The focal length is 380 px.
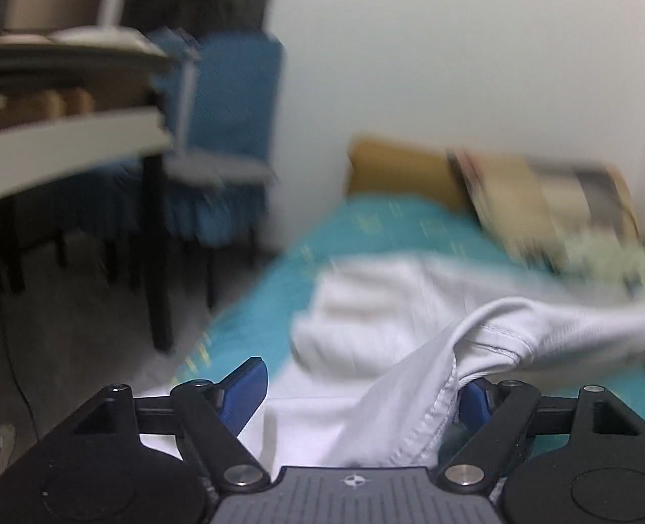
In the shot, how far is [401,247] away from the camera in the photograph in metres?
0.832

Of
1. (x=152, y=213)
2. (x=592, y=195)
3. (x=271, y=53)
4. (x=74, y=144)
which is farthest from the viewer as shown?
(x=271, y=53)

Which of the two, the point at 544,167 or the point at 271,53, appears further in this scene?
the point at 271,53

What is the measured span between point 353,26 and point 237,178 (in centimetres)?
69.1

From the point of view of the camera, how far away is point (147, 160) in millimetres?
779

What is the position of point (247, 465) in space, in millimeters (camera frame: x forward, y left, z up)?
(62, 15, -38)

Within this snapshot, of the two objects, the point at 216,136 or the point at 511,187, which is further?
the point at 216,136

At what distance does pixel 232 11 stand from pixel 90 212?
985mm

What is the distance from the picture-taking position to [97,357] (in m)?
0.943

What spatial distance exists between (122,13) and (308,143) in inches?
49.70

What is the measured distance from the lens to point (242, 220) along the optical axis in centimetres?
118.7

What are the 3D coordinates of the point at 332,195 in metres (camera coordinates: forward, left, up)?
(1.431, -0.035, 0.253)

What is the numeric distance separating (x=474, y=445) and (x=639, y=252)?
2.680ft

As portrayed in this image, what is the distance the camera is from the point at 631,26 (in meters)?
0.836

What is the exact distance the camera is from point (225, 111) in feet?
4.367

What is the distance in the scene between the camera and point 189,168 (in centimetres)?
112.7

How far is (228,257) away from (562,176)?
4.261 ft

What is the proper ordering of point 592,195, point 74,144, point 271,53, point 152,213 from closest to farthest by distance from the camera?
1. point 74,144
2. point 152,213
3. point 592,195
4. point 271,53

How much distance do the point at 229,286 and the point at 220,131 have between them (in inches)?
23.48

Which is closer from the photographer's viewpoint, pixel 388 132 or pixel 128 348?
pixel 128 348

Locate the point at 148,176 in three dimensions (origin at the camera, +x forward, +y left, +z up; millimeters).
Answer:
(798, 407, 199)

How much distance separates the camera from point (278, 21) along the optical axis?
47.79 inches

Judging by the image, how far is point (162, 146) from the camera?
2.342 feet
